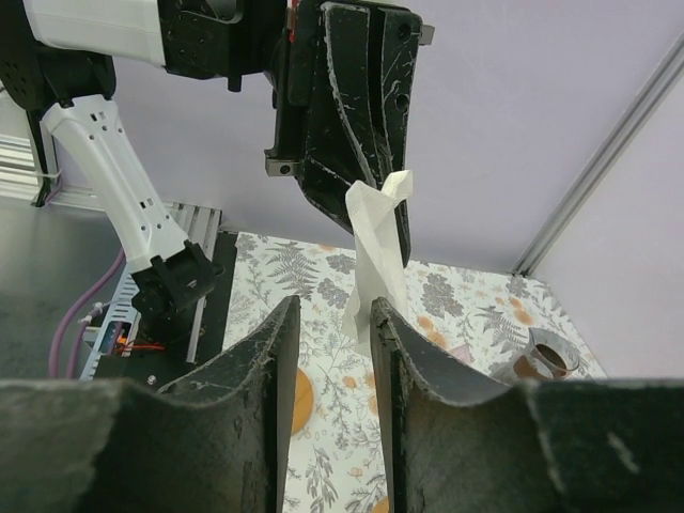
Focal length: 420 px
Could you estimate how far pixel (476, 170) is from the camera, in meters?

0.841

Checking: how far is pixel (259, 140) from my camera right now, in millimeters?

750

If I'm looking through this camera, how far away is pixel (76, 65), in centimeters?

41.9

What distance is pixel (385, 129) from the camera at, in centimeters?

20.5

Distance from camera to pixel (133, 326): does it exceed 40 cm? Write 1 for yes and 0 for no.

1

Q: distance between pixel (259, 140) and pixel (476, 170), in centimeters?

43.0

